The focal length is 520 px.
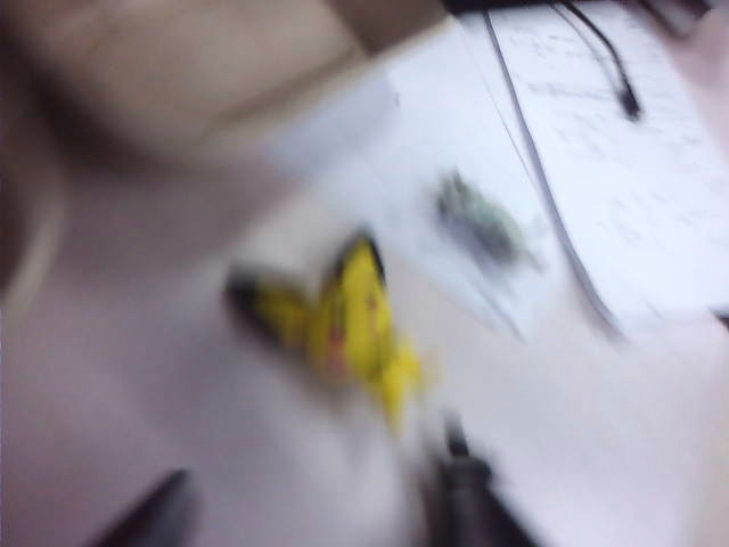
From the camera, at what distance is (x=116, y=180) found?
183mm

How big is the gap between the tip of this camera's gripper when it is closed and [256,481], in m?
0.08

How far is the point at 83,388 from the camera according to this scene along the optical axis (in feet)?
0.51

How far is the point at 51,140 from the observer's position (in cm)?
17.8

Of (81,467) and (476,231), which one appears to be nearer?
(81,467)

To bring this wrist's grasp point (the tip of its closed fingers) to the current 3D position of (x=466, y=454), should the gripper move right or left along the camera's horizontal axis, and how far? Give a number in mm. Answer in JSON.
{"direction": "right", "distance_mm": 45}

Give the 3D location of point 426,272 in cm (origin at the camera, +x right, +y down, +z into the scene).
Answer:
(2.3, -0.1, 23.1)

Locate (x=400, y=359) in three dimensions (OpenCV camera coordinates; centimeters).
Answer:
(0.9, 3.1, 18.6)

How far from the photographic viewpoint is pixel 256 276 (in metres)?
0.19

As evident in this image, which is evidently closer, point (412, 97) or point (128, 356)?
point (128, 356)

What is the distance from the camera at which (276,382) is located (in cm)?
18.1

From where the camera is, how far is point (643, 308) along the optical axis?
0.28m

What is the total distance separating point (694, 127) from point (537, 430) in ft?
1.05

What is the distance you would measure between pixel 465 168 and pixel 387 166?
0.158 feet

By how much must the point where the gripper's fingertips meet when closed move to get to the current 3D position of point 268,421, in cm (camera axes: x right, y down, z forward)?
(-2.6, 1.1, 7.9)

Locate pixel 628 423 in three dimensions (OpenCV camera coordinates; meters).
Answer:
(0.122, 0.071, 0.250)

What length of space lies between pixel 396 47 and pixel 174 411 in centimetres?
17.1

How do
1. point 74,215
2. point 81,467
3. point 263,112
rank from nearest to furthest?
point 81,467 < point 74,215 < point 263,112

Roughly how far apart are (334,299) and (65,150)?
105 mm

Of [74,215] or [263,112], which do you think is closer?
[74,215]

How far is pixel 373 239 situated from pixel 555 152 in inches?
5.97

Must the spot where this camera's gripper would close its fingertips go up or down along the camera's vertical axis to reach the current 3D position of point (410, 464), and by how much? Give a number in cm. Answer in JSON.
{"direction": "down", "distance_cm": 3.2}

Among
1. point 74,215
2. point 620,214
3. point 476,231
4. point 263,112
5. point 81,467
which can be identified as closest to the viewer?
point 81,467

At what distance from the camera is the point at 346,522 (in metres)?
0.17

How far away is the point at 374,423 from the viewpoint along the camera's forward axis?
19.1 cm

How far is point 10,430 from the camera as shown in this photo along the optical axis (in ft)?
0.47

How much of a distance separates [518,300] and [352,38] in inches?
6.10
